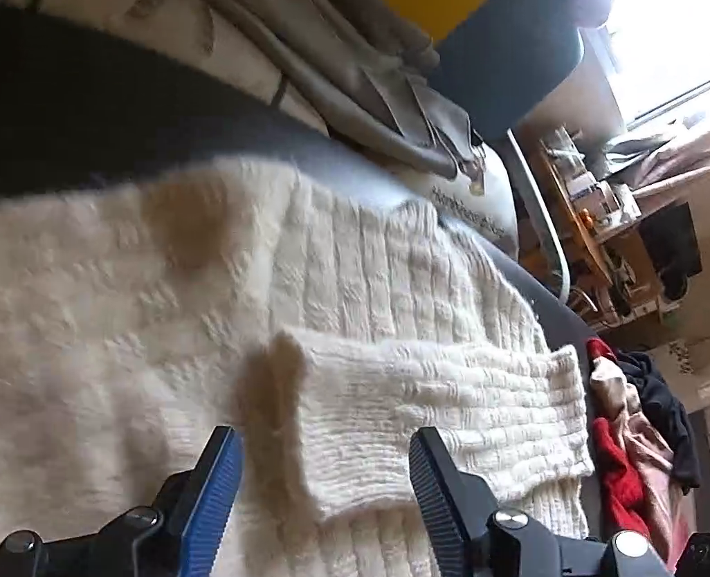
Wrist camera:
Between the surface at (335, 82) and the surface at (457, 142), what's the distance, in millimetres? I get 303 millimetres.
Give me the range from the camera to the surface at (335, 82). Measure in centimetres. The camera is 54.3 centimetres from the surface at (335, 82).
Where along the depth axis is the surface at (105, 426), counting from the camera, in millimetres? 117 millimetres from the camera.
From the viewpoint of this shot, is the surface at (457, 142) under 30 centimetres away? no
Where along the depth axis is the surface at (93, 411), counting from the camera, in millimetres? It's about 117 millimetres away.
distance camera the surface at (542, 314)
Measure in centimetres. 55.4 centimetres, roughly.
